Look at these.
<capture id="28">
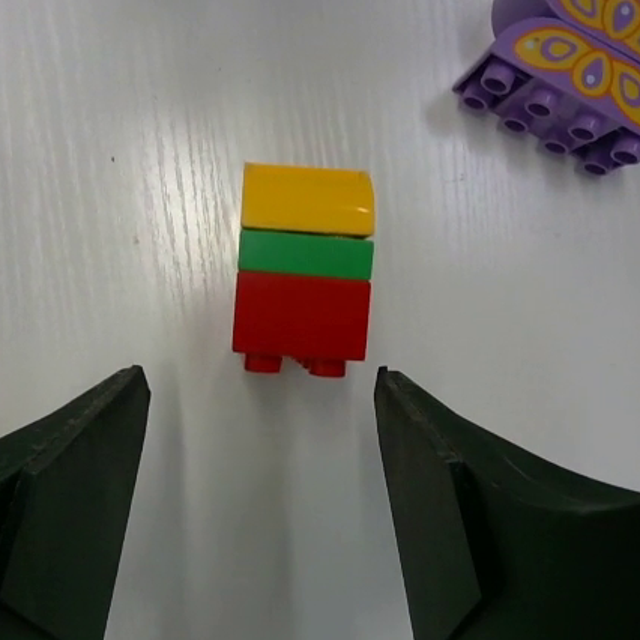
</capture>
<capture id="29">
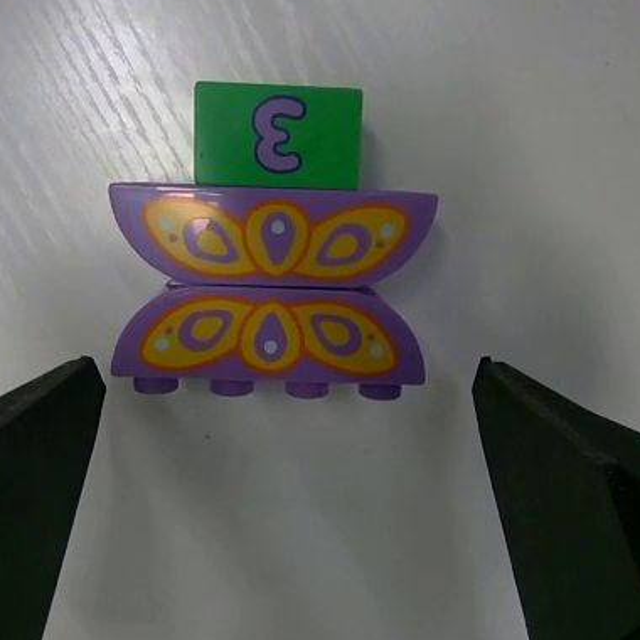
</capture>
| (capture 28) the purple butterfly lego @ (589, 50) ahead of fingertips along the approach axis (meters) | 0.089 |
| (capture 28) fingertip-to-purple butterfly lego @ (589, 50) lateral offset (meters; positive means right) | 0.098 |
